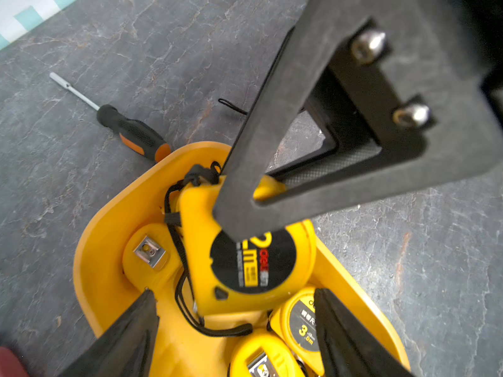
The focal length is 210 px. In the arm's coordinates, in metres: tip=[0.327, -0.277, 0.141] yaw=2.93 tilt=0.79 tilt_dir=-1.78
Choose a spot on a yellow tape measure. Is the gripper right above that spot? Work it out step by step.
Yellow tape measure: pixel (248, 262)
Going straight down, the gripper lands at: (233, 303)
Error right in the picture ≈ 0.007 m
Error up in the picture ≈ 0.017 m
Picture right, in the arm's axes = (cos(yaw), sin(yaw)) = (cos(2.93), sin(2.93)) = (-0.978, 0.210)
Picture up, in the arm's axes = (-sin(yaw), cos(yaw)) = (-0.210, -0.978)
Move = error right × picture right + error up × picture up = 0.007 × (-0.978, 0.210) + 0.017 × (-0.210, -0.978) = (-0.010, -0.015) m
New position = tip + move = (0.327, -0.277) + (-0.010, -0.015) = (0.317, -0.292) m
Length of the move = √((-0.010)² + (-0.015)²) = 0.018 m
Lined up (within 0.02 m)? 0.018 < 0.02, so yes
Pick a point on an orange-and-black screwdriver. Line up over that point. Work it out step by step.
Orange-and-black screwdriver: pixel (129, 130)
Going straight down, the gripper lands at: (233, 303)
Error right in the picture ≈ -0.111 m
Error up in the picture ≈ 0.143 m
Picture right, in the arm's axes = (cos(yaw), sin(yaw)) = (cos(2.93), sin(2.93)) = (-0.978, 0.210)
Picture up, in the arm's axes = (-sin(yaw), cos(yaw)) = (-0.210, -0.978)
Move = error right × picture right + error up × picture up = -0.111 × (-0.978, 0.210) + 0.143 × (-0.210, -0.978) = (0.079, -0.163) m
New position = tip + move = (0.327, -0.277) + (0.079, -0.163) = (0.406, -0.440) m
Length of the move = √(0.079² + (-0.163)²) = 0.181 m
Lined up to begin with (within 0.02 m)? 0.181 ≥ 0.02, so no
